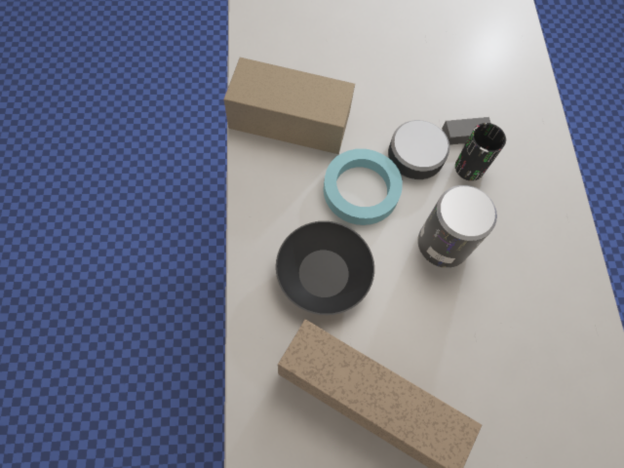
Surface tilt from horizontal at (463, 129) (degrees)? 0°
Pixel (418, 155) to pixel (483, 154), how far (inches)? 3in
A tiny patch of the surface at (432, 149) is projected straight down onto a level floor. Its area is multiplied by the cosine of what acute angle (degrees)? 0°
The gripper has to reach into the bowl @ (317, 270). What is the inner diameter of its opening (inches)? 5in
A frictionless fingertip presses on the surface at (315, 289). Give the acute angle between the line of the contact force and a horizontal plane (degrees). 89°
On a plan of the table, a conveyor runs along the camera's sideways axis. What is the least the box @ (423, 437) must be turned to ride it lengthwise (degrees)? 31°
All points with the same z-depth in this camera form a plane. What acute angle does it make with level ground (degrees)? 23°
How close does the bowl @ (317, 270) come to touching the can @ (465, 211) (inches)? 3in
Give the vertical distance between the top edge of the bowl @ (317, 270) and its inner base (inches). 1in
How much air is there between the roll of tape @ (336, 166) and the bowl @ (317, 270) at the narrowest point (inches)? 1in
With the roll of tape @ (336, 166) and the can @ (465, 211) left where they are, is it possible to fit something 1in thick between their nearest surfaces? yes
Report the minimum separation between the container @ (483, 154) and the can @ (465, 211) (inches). 3in
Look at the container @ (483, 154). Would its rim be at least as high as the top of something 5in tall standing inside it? no
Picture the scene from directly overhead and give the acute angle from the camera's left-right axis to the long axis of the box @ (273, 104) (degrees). 14°
